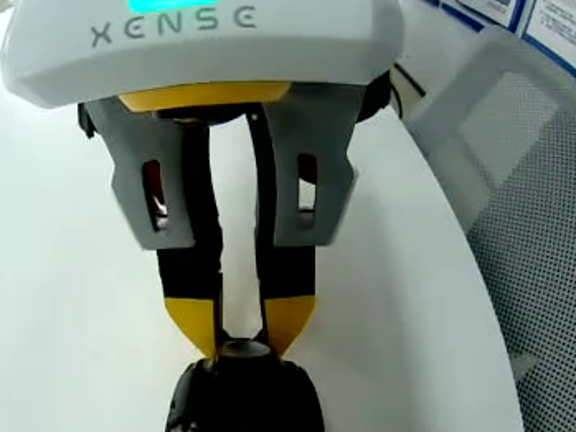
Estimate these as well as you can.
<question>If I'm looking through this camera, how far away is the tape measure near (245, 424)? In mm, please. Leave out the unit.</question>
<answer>74</answer>
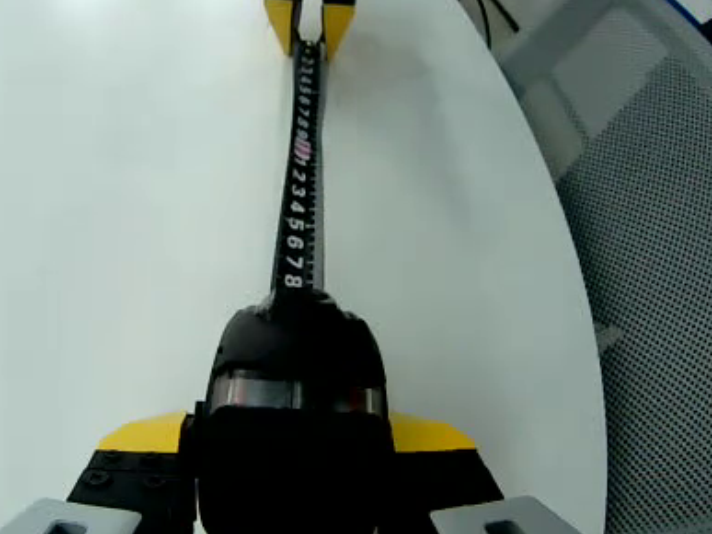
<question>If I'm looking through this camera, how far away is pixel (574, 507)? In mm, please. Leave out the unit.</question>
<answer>155</answer>
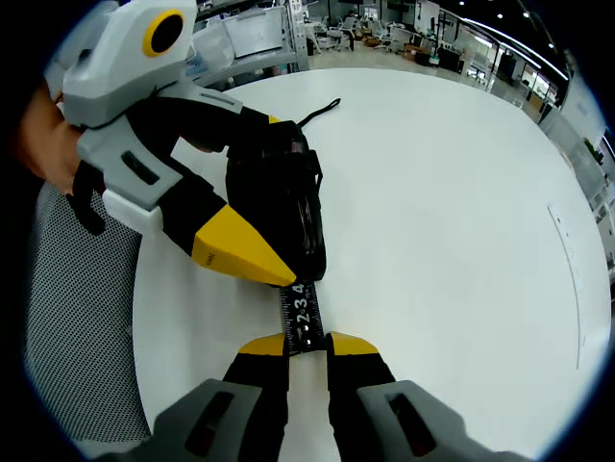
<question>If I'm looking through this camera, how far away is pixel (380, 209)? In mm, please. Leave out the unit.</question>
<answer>163</answer>
